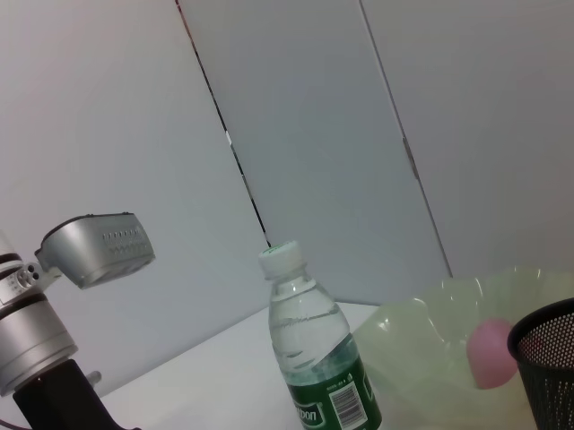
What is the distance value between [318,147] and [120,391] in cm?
44.9

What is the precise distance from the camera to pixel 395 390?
17.97 inches

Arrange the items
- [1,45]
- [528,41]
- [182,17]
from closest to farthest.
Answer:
1. [528,41]
2. [1,45]
3. [182,17]

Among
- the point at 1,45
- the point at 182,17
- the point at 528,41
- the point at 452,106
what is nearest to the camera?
the point at 528,41

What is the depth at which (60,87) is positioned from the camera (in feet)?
2.622

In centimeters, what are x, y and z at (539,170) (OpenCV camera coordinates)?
(21.3, -3.9, 47.4)

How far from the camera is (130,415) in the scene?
0.683 m

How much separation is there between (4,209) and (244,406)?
1.450 feet

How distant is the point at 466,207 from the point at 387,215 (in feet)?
0.410

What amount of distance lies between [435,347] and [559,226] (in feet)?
0.519

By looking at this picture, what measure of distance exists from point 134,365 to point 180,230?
0.217 metres

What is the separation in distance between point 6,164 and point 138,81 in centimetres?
22.8

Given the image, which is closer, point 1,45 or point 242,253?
point 1,45

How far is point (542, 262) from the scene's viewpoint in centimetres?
50.8

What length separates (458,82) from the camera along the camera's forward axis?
0.506 meters

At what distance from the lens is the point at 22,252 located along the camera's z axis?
0.769m

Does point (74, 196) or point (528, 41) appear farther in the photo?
point (74, 196)

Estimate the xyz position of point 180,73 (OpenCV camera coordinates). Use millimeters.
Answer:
(-183, -234, 889)

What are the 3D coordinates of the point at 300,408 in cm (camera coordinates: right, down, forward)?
(0.5, 14.1, 40.1)

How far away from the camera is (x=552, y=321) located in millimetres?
320

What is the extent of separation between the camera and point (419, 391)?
0.440 meters

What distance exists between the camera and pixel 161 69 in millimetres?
874
